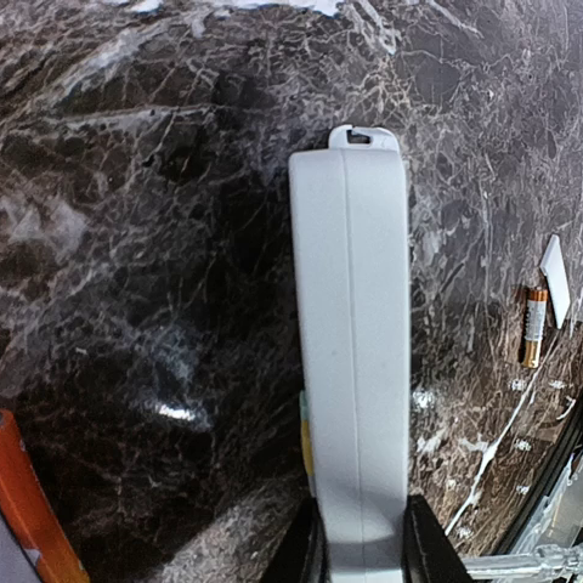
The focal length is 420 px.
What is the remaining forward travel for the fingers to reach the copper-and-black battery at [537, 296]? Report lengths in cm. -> 12.2 centimetres
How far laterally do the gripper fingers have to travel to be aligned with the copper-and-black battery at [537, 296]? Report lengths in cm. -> 9.1 centimetres right
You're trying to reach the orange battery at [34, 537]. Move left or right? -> left
